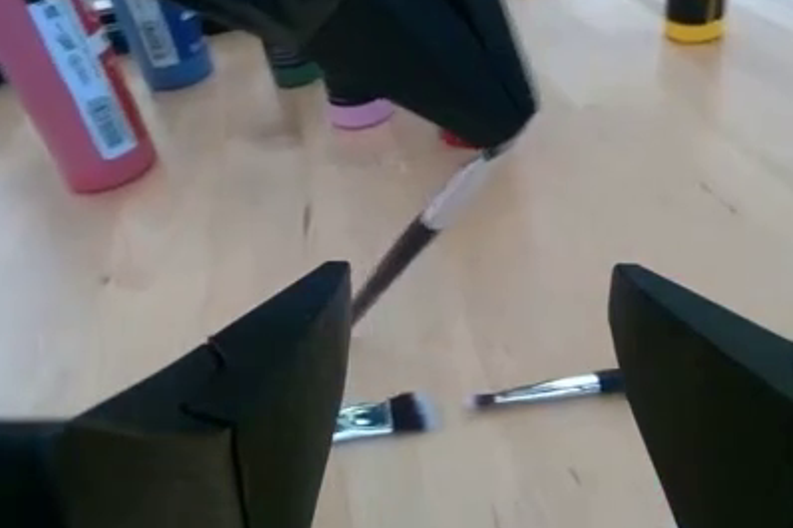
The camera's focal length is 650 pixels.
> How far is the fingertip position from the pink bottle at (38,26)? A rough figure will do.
About 27 cm
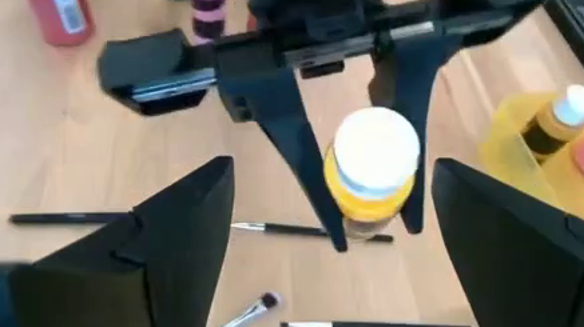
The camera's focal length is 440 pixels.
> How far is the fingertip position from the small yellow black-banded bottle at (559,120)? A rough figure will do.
About 32 cm
